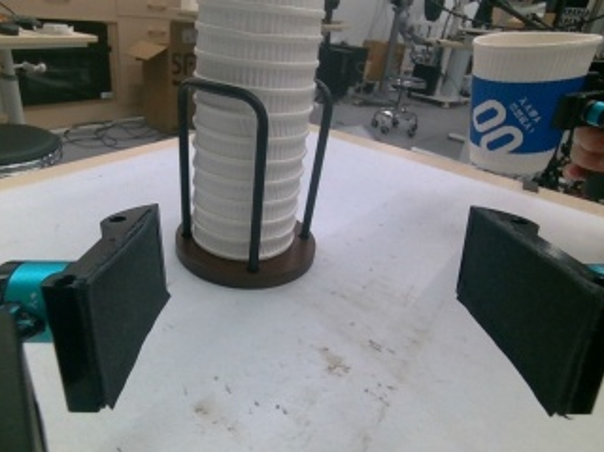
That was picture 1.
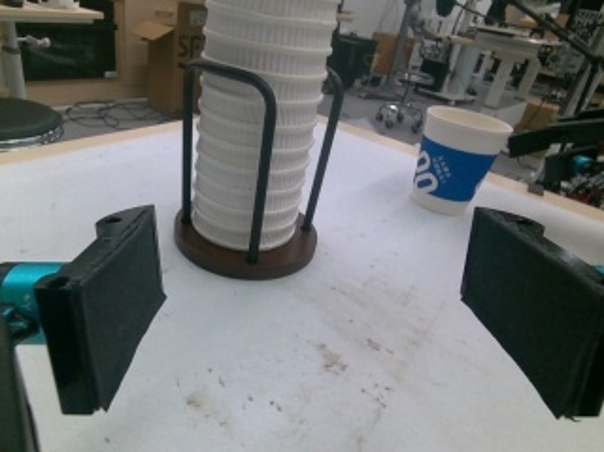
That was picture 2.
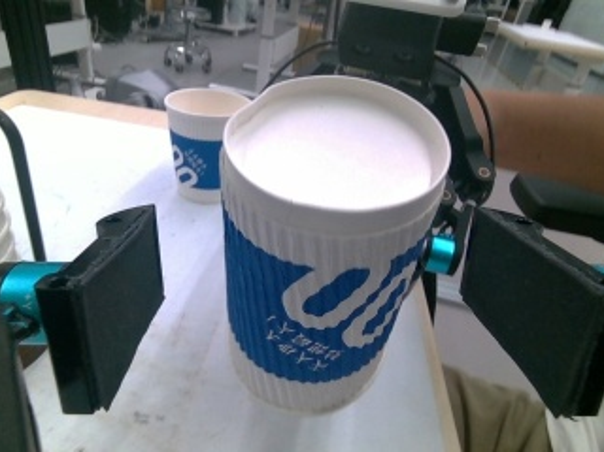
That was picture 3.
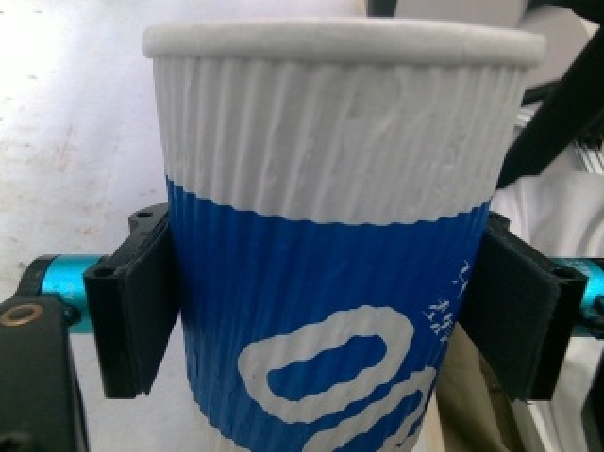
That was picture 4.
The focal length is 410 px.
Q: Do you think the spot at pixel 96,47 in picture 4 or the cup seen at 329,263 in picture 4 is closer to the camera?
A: The cup seen at 329,263 in picture 4
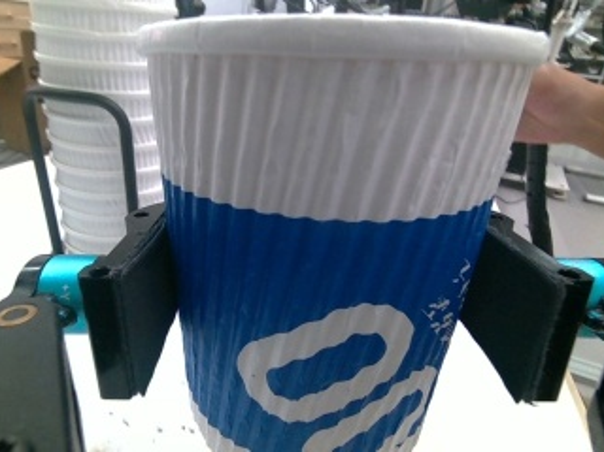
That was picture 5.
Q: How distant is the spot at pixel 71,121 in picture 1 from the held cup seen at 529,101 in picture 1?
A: 105.3 in
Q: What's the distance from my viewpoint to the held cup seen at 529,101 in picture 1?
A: 11.4 in
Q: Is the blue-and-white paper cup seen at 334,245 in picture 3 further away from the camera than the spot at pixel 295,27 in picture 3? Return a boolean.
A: False
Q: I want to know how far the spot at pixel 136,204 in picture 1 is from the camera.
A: 14.2 in
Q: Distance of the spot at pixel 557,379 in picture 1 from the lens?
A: 2.9 in
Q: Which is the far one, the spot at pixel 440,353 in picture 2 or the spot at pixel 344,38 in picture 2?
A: The spot at pixel 344,38 in picture 2
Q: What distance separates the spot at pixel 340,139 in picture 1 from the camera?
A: 25.3 in
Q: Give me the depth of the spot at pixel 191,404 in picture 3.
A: 8.7 in
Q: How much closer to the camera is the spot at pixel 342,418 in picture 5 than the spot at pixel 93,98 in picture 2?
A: 93.7 in
